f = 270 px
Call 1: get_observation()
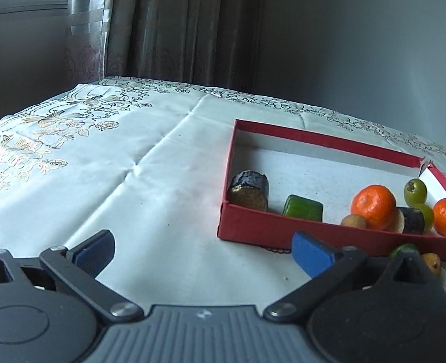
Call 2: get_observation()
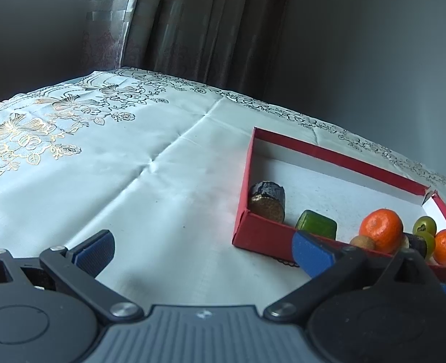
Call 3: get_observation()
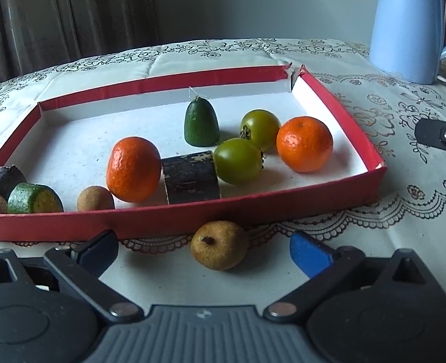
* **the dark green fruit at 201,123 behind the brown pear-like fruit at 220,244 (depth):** 87 millimetres.
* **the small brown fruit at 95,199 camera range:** 153 millimetres.
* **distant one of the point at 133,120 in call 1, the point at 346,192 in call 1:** The point at 133,120 in call 1.
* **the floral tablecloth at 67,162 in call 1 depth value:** 255 millimetres.
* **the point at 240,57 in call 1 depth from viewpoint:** 1199 millimetres.
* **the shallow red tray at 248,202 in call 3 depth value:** 143 millimetres.
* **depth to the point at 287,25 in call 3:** 908 millimetres.
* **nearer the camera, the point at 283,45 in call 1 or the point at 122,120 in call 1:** The point at 122,120 in call 1.
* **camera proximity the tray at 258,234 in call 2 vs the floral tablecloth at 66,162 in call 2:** The tray.
